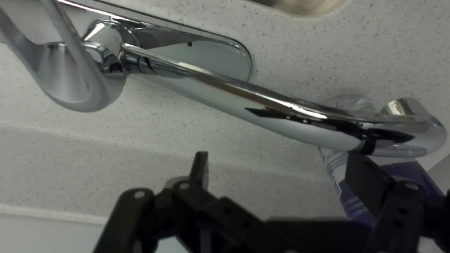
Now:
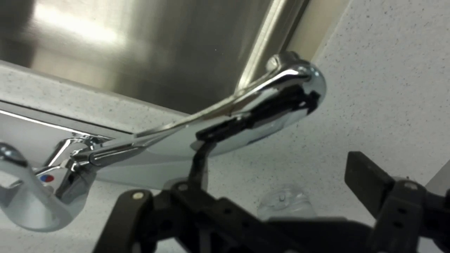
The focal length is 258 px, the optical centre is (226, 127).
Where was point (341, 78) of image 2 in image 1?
out of view
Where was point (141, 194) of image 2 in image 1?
on the gripper
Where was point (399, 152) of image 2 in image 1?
out of view
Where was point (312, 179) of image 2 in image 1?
[378, 82]
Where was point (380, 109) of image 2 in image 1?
out of view
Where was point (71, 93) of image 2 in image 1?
out of view
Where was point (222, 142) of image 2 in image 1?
moved
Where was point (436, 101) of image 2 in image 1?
out of view
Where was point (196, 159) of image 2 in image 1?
on the gripper
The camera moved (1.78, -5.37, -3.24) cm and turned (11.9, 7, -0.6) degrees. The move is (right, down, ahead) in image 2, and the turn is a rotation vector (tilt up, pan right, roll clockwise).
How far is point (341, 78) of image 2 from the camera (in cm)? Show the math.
Same point in image 1: out of view, so can't triangulate
Estimated depth ~ 26.8 cm
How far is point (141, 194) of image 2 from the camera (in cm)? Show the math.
Same point in image 1: it moves with the camera, so can't triangulate
Estimated depth ~ 10.7 cm
